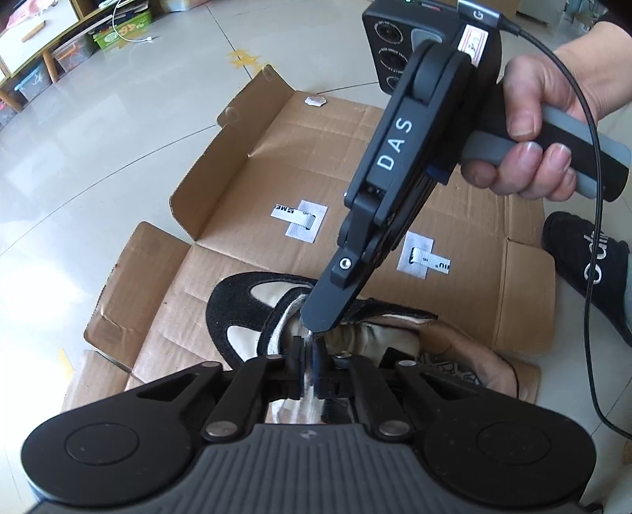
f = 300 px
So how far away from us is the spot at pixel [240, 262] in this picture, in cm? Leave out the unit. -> 28.2
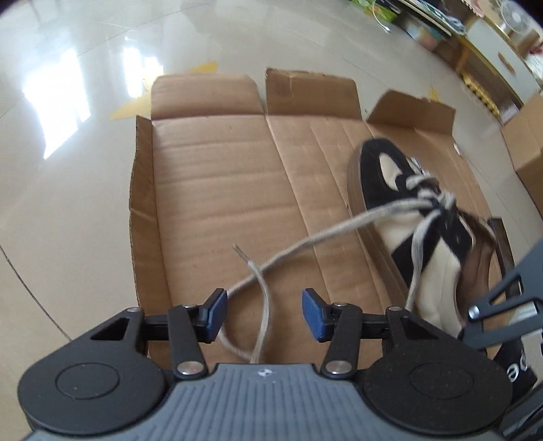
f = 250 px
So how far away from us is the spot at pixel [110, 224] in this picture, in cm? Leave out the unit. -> 18.4
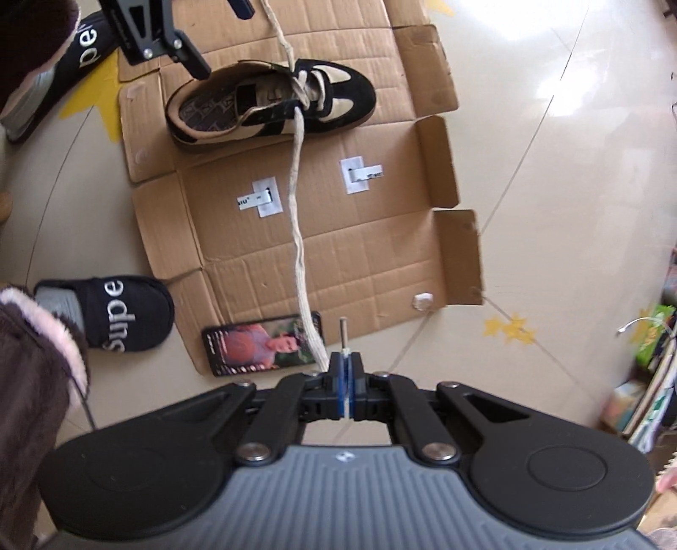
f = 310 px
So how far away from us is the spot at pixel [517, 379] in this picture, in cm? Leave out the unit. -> 58.5
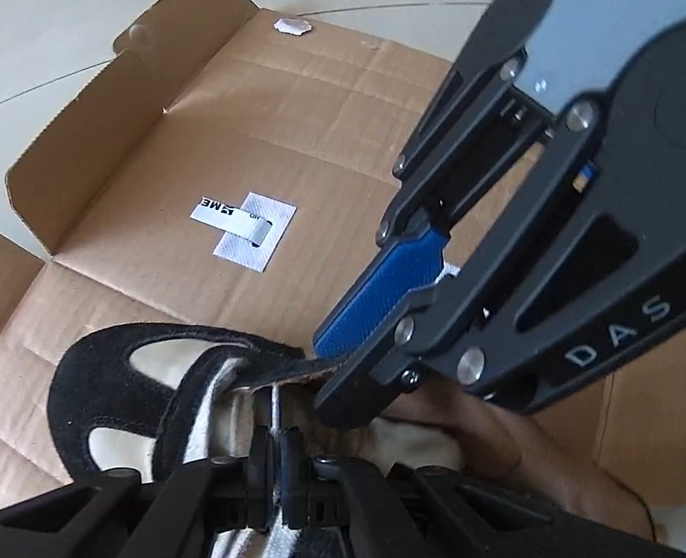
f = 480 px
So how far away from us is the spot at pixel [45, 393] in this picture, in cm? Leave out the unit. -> 20.0
